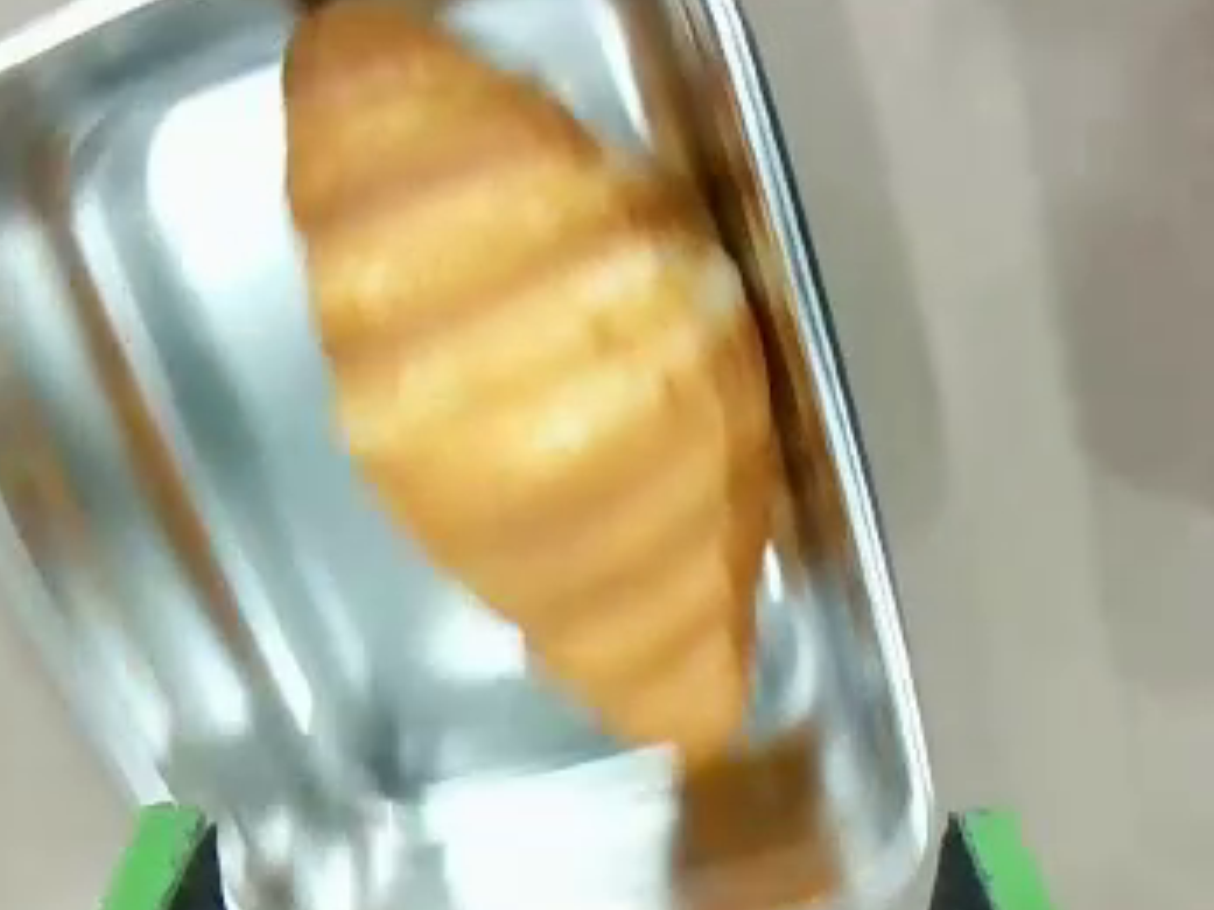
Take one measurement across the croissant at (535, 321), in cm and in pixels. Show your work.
Physical size ≈ 12.4 cm
Edges: (474, 54), (631, 740)
Size in the image = √((631 − 474)² + (740 − 54)²) = 704 px
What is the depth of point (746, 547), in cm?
21.3
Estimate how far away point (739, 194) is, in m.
0.18
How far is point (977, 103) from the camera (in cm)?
21.3
